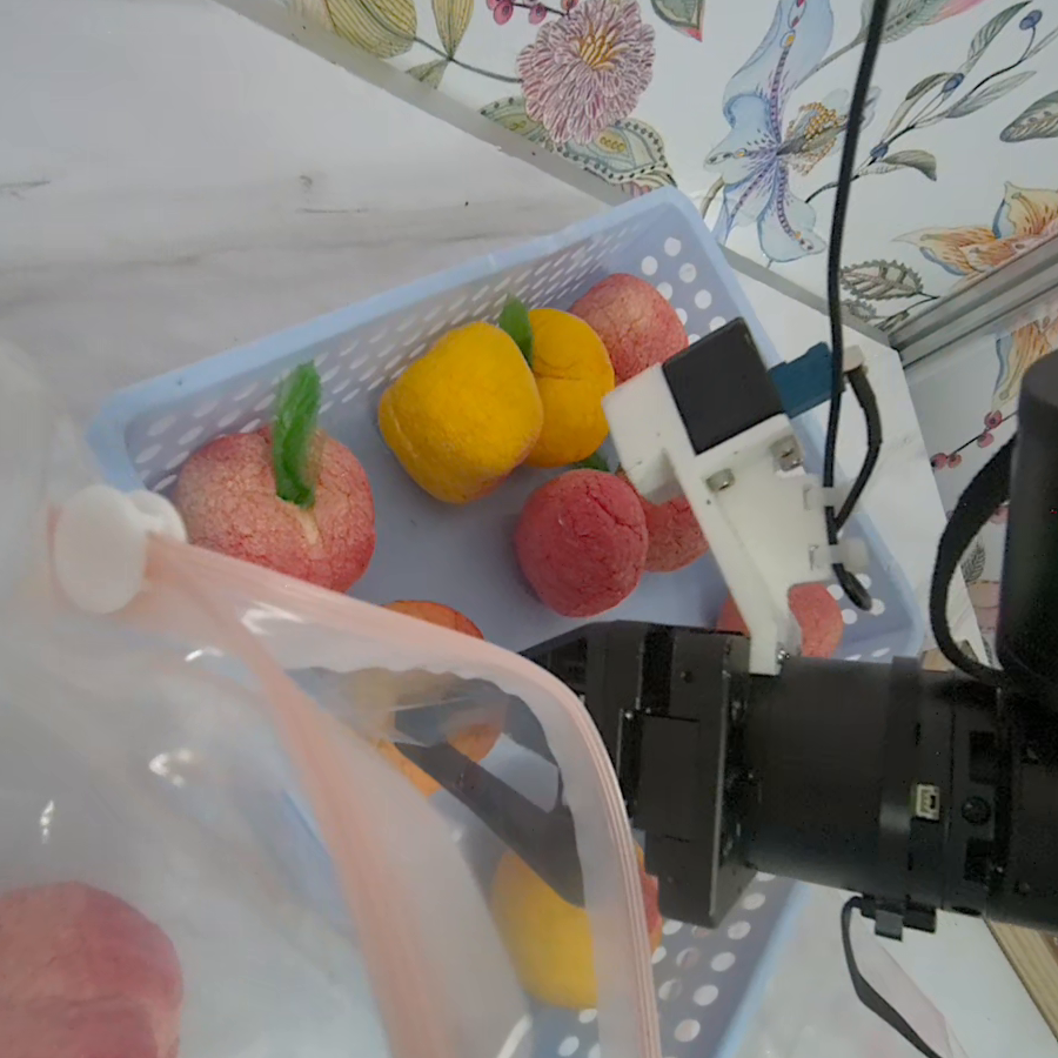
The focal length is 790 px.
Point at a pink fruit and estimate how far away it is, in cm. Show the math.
Position in the image: (577, 541)
Edge pixels: (515, 543), (647, 543)
Apparent size = 647 - 515 = 132 px
Real size ≈ 5.5 cm
Distance = focal length * real size / apparent size = 790 * 5.5 / 132 = 32.9 cm
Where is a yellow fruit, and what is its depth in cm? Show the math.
Position in the image: (460, 408)
Edge pixels: (404, 467), (526, 363)
Apparent size = sqrt((526 - 404)^2 + (467 - 363)^2) = 160 px
Real size ≈ 5.9 cm
Distance = focal length * real size / apparent size = 790 * 5.9 / 160 = 29.1 cm
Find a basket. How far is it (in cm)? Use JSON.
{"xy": [444, 550], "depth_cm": 34.0}
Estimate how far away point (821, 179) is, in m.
0.597
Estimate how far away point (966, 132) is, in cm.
57.2
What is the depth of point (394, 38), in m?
0.429
